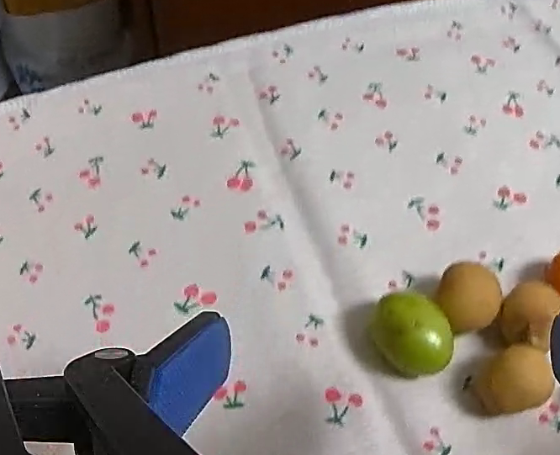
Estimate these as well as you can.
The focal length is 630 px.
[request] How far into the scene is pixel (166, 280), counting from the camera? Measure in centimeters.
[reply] Depth: 27.2cm.
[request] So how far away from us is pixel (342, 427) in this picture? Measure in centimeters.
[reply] 22.8cm, roughly.
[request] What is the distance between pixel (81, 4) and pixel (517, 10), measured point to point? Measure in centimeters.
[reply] I get 37.8cm.
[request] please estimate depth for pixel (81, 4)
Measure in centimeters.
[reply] Roughly 53.0cm.
